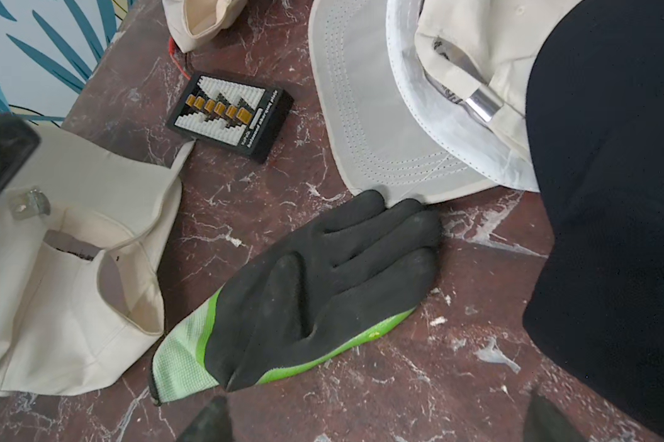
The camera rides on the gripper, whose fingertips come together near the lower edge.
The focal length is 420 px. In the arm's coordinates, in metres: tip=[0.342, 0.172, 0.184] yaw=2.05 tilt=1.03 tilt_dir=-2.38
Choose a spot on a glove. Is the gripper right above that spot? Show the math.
Glove: at (343, 277)
Where the gripper would land: (505, 424)
Offset right in the picture ≈ -0.093 m
Offset up in the picture ≈ 0.081 m
Picture right, in the arm's axes = (cos(yaw), sin(yaw)) = (cos(2.05), sin(2.05)) = (-0.461, 0.887)
Picture up, in the arm's axes = (-sin(yaw), cos(yaw)) = (-0.887, -0.461)
Move = offset right × picture right + offset up × picture up = -0.093 × (-0.461, 0.887) + 0.081 × (-0.887, -0.461) = (-0.029, -0.120) m
New position = tip + move = (0.342, 0.172) + (-0.029, -0.120) = (0.313, 0.052) m
Length of the move = √((-0.029)² + (-0.120)²) = 0.123 m
Lined up (within 0.02 m)? 0.123 ≥ 0.02, so no
